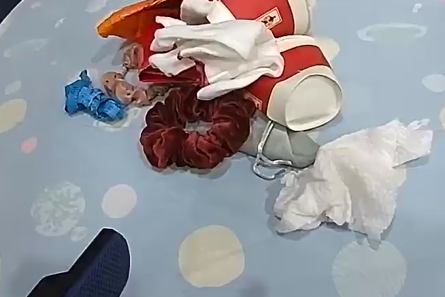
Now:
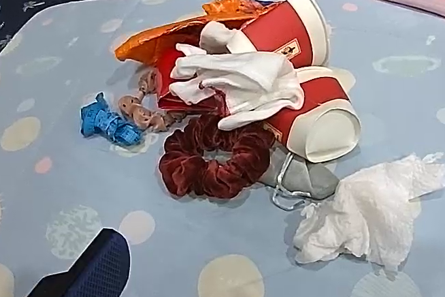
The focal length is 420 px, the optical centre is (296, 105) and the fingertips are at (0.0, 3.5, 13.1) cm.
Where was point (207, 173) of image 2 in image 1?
[186, 144]
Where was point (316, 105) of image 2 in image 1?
[295, 72]
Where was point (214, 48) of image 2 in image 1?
[194, 19]
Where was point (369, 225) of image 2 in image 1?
[350, 193]
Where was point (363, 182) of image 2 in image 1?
[344, 148]
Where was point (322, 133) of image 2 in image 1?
[302, 100]
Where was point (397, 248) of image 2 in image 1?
[379, 216]
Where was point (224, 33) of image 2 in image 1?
[204, 4]
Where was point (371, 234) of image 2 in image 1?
[353, 202]
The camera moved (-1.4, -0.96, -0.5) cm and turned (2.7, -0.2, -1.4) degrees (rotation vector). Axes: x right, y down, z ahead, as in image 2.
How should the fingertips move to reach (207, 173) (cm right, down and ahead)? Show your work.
In image 1: (186, 144)
Lens distortion: small
Without the rotation = (186, 144) rotated by (-2.7, 0.2, 1.4) degrees = (186, 161)
Parallax in x = 186 - 207 = -21 px
Pixels from centre = 186 - 296 = -110 px
Depth = (focal length * move right - pixels from centre * move ahead) / parallax = (420 * (-1.4) - (-110) * (-0.5)) / (-21) = (-588 - 55) / (-21) = -643 / (-21) = 30.6 cm
Right of the camera: about -6.6 cm
Down from the camera: about 5.1 cm
Offset = (right, down, depth) - fingertips = (-6.6, 5.1, 30.6) - (0.0, 3.5, 13.1) = (-6.6, 1.6, 17.5) cm
Between the fingers? no
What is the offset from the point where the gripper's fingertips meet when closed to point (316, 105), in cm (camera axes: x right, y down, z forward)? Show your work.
In image 1: (295, 72)
Lens distortion: small
Without the rotation = (295, 72) rotated by (-2.7, 0.2, 1.4) degrees = (297, 92)
Parallax in x = 297 - 316 = -19 px
Pixels from centre = 297 - 296 = 1 px
Depth = (focal length * move right - pixels from centre * move ahead) / parallax = (420 * (-1.4) - 1 * (-0.5)) / (-19) = (-588 - (-0.5)) / (-19) = -587.5 / (-19) = 30.9 cm
Right of the camera = (x - centre x) * depth / focal length = (316 - 296) * 30.9 / 420 = 1.5 cm
Down from the camera = (y - centre y) * depth / focal length = (105 - 105) * 30.9 / 420 = 0.0 cm
Offset = (right, down, depth) - fingertips = (1.5, 0.0, 30.9) - (0.0, 3.5, 13.1) = (1.5, -3.5, 17.8) cm
Between the fingers? no
